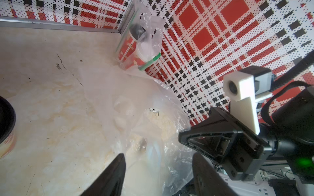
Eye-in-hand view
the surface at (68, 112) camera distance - 33.7cm
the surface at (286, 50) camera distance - 39.5cm
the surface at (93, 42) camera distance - 50.5cm
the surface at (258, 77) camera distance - 13.5cm
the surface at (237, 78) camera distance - 14.3cm
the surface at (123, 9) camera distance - 60.5cm
